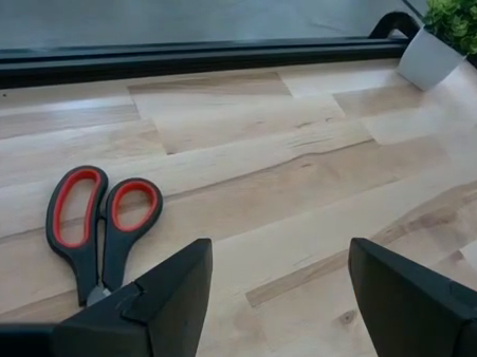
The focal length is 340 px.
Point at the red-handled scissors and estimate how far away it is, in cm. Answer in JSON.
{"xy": [78, 252], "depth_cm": 22.0}
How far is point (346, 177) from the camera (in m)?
0.34
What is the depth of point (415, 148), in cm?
40.7
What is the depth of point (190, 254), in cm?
9.1
